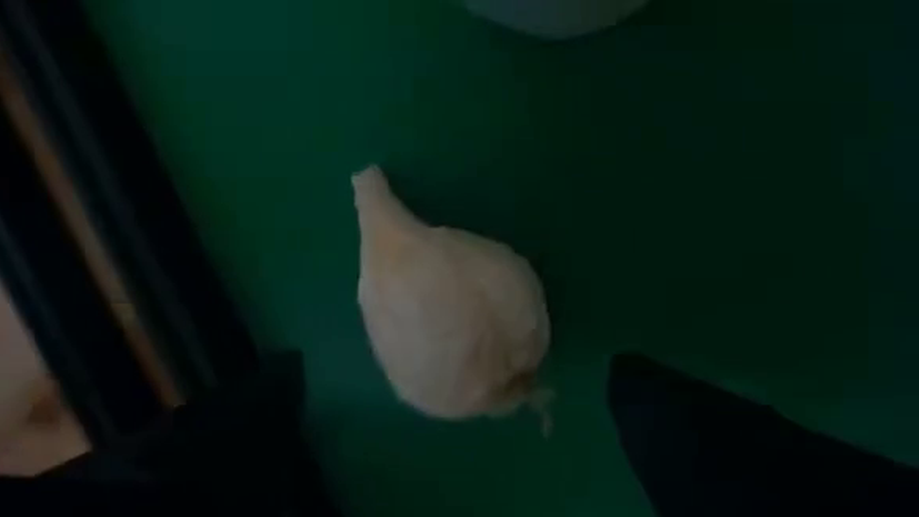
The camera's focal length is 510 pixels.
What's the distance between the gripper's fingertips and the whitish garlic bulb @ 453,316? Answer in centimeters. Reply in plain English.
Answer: Around 1.9 cm, I'd say.
